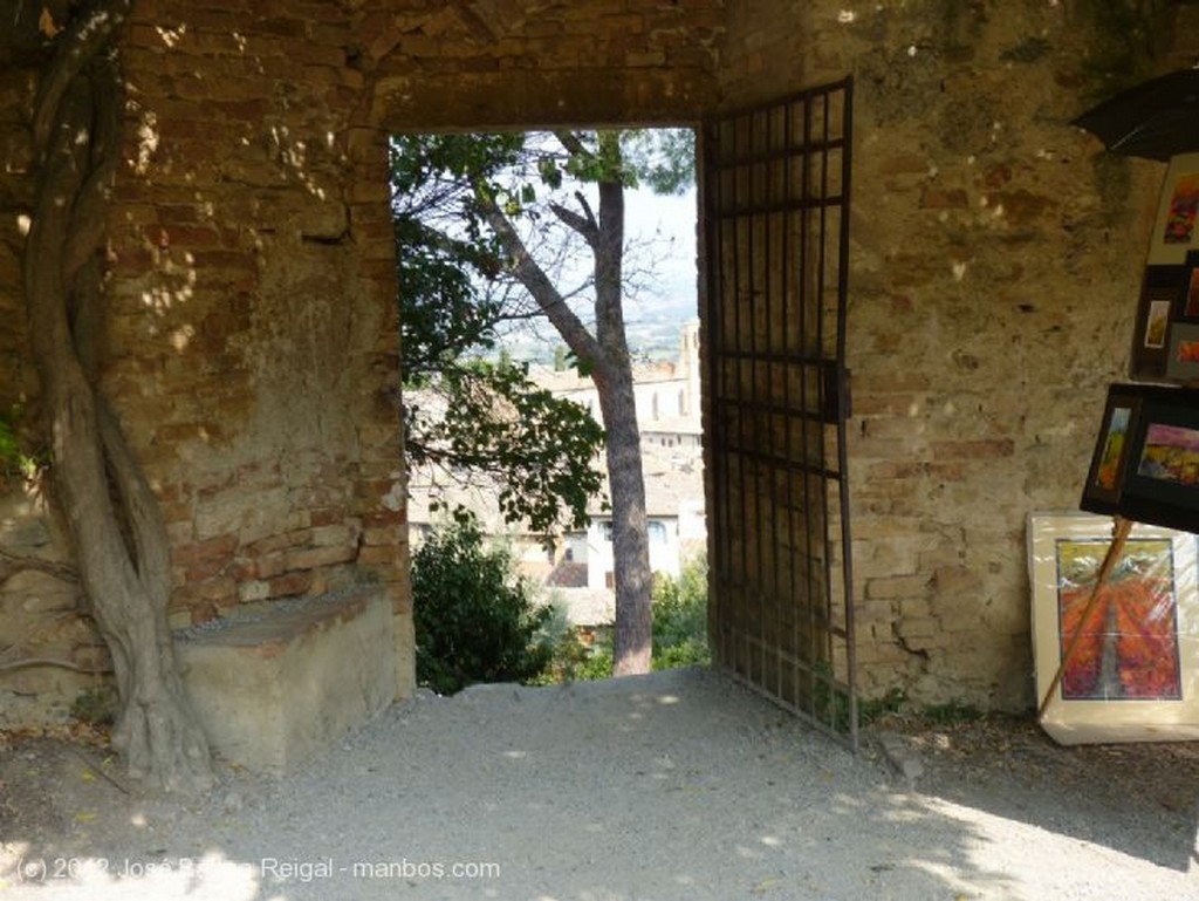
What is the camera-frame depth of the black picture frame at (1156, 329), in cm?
410.5
